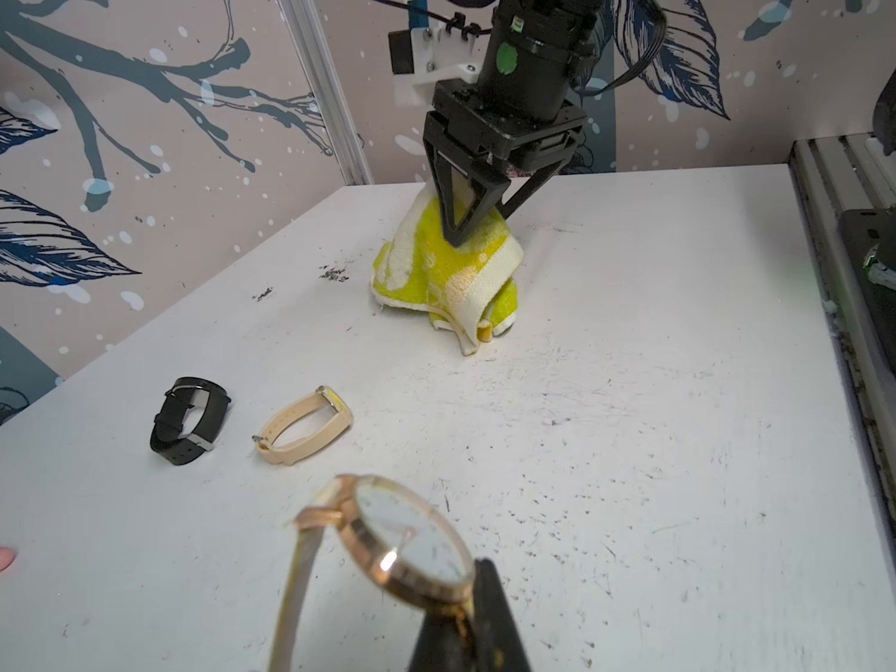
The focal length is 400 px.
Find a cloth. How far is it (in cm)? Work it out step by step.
Position in the image: (453, 283)
Opposite edges: (397, 230), (516, 304)
Apparent size = √((516 - 397)² + (304 - 230)²) = 140 px
Real size ≈ 12.4 cm
Depth = focal length · real size / apparent size = 400 · 12.4 / 140 = 35.4 cm
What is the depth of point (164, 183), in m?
0.56
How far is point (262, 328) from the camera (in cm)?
44.8
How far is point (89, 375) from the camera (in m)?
0.45
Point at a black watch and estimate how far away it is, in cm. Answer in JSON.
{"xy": [176, 447], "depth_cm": 30.5}
